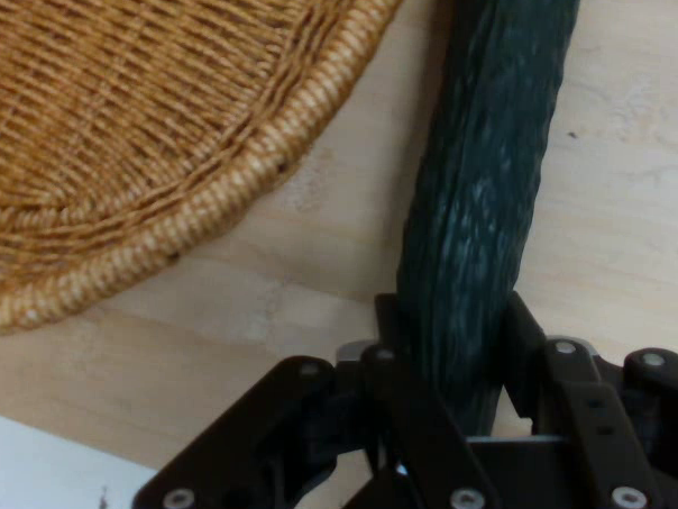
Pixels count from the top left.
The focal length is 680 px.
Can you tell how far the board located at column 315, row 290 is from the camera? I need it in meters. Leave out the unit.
0.223

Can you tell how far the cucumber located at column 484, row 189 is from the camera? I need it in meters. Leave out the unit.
0.175

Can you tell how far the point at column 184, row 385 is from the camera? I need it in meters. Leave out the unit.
0.221

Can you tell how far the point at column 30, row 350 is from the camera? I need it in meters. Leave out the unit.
0.230

